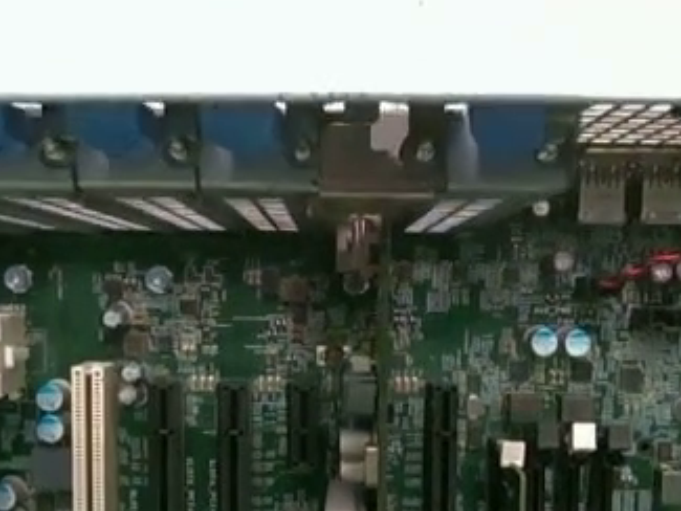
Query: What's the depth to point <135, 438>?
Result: 0.240 meters
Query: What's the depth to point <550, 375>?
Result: 0.244 meters
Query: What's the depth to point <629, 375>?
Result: 0.244 meters
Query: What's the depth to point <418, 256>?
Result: 0.245 meters
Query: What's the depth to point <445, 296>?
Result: 0.245 meters
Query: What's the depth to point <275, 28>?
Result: 0.098 meters
